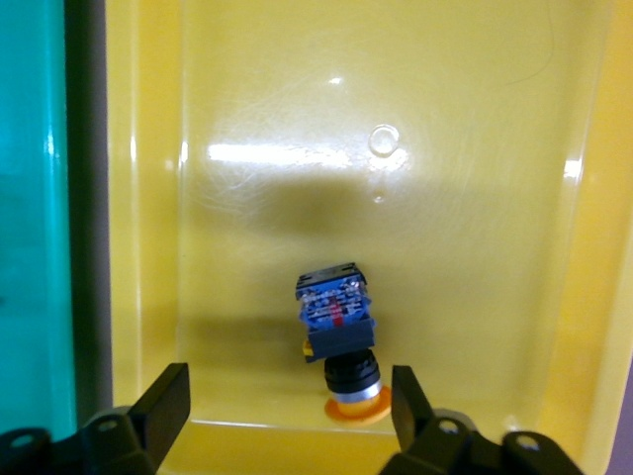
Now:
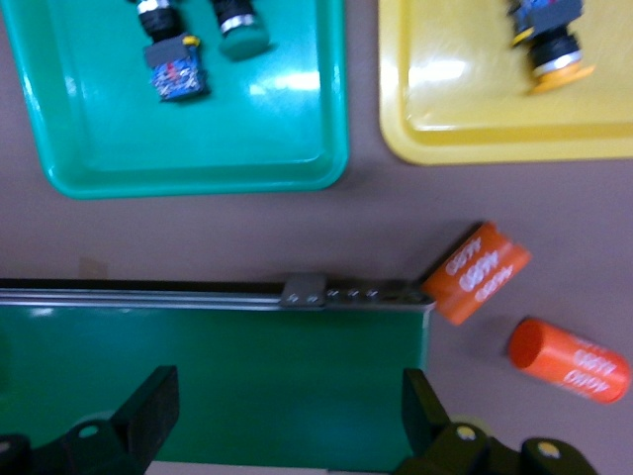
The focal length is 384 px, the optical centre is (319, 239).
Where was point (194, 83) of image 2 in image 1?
out of view
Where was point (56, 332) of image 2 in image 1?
out of view
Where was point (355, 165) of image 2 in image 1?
hidden
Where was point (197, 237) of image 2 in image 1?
out of view
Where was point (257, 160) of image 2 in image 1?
out of view
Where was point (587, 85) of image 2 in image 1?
hidden
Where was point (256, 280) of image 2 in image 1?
out of view
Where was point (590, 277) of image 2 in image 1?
out of view
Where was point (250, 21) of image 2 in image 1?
out of view
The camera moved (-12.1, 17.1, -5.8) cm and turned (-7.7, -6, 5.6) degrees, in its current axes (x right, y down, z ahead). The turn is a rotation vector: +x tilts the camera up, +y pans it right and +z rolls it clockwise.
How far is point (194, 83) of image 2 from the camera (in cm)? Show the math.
In image 1: out of view, so can't triangulate
Estimated depth ~ 28.4 cm
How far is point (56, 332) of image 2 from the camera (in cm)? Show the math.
In image 1: out of view, so can't triangulate
Estimated depth ~ 30.4 cm
